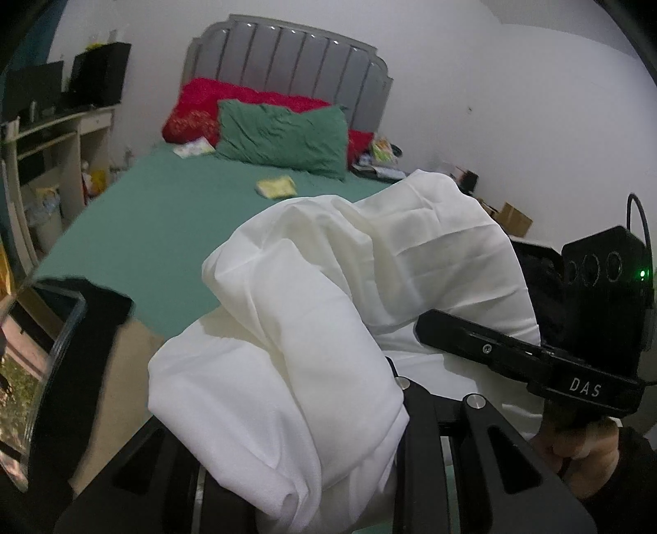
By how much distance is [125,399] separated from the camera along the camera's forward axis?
0.17 m

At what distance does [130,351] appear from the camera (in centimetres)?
20.9

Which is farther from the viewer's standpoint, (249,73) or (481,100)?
(481,100)

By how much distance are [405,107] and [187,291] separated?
2.04 metres

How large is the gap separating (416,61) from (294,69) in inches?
38.43

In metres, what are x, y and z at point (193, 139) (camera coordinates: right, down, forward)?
(-0.644, -0.638, 1.007)

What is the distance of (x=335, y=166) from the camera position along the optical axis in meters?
1.05

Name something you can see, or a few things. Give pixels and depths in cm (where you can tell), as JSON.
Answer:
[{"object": "white garment", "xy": [312, 329]}, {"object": "green bed", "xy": [164, 230], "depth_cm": 46.7}, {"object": "green pillow", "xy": [283, 138], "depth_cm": 98.7}]

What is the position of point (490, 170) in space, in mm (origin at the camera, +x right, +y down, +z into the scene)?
(1505, -895, 1814)

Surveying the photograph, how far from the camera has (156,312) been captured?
1.009ft

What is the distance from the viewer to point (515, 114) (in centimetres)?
142.4

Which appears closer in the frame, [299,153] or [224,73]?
[299,153]

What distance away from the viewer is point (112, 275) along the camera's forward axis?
1.067ft

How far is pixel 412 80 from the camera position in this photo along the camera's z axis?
1.50 m

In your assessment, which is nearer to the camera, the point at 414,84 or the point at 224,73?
the point at 224,73

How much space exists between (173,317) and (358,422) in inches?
13.31

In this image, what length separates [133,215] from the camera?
1.571 feet

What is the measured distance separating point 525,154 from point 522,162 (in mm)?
85
